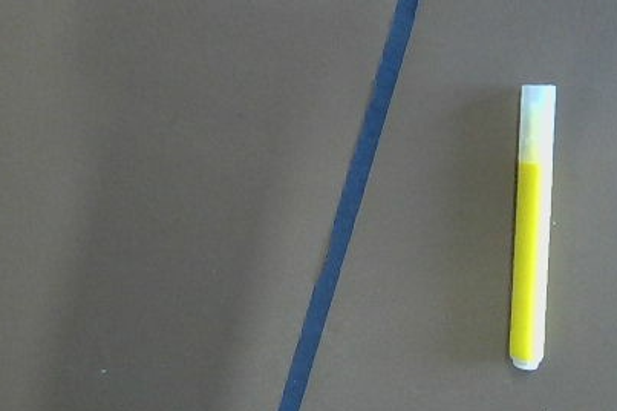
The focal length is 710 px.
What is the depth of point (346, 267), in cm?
34.2
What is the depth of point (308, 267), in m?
0.342
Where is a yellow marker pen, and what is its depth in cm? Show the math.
Pixel: (530, 269)
Opposite edges: (525, 370), (538, 85)
Apparent size = sqrt((538 - 525)^2 + (370 - 85)^2) = 285 px
Real size ≈ 13.5 cm
Depth = focal length * real size / apparent size = 710 * 13.5 / 285 = 33.6 cm
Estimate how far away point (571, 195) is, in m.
0.335
